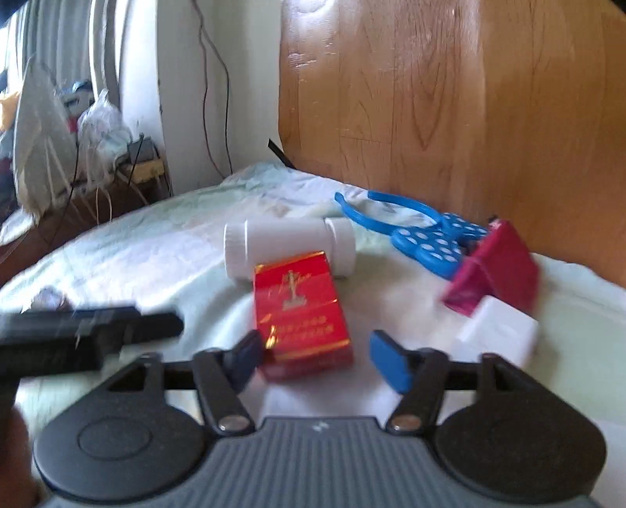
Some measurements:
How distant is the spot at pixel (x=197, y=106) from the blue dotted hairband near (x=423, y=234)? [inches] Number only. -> 24.7
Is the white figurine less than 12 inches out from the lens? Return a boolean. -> not found
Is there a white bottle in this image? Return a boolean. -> true
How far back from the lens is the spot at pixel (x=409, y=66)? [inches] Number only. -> 11.8
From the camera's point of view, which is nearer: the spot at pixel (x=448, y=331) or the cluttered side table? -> spot at pixel (x=448, y=331)
